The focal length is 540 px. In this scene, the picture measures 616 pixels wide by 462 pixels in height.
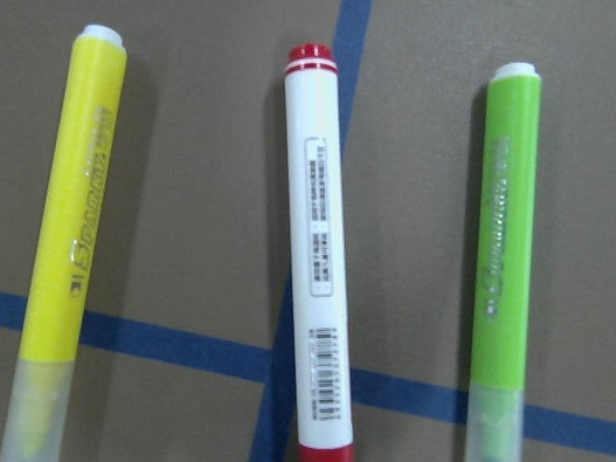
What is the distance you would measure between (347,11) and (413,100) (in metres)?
0.036

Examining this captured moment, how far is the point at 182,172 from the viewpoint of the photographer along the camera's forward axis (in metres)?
0.166

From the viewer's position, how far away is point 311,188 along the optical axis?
0.152 m

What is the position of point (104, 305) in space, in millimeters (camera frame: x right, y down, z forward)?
(-61, 22, 160)

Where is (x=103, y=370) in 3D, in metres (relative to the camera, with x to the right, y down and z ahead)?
(-0.060, 0.041, 0.158)

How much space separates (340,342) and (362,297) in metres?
0.023

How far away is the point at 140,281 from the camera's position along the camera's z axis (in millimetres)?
162

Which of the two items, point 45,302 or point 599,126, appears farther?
point 599,126

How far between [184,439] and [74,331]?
0.045 metres

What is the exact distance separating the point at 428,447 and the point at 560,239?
0.076m

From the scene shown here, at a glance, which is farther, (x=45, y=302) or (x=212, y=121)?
(x=212, y=121)

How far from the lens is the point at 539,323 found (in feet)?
0.562

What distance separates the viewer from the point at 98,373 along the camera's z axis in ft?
0.519

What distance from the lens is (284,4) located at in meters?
0.174

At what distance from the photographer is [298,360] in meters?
0.149

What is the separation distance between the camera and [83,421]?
15.7 centimetres

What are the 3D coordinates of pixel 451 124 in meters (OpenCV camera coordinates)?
(0.046, -0.034, 0.175)

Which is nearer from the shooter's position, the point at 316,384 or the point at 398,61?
the point at 316,384

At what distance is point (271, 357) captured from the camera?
16.3cm

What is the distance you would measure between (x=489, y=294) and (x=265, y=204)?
0.071m

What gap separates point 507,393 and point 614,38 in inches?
4.80
